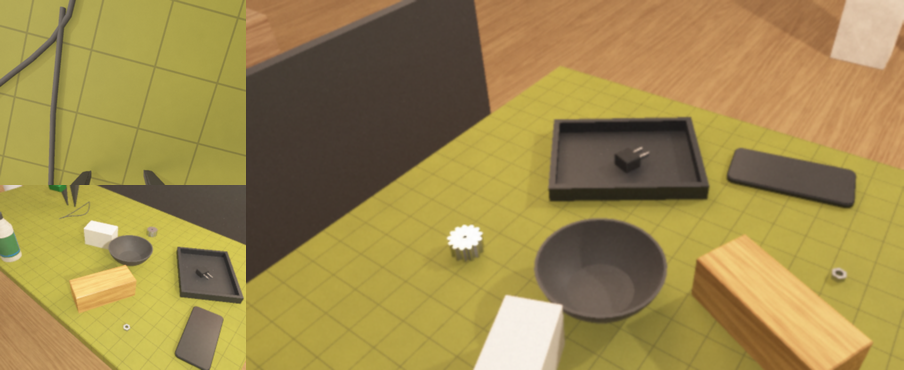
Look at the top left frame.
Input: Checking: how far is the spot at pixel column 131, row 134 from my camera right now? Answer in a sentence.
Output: It's about 9.1 centimetres away.
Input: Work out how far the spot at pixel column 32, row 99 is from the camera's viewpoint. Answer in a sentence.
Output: It's roughly 8.9 centimetres from the lens.
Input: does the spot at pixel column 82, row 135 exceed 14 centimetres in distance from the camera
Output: no
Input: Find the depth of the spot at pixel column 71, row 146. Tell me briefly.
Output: Around 9.1 centimetres.
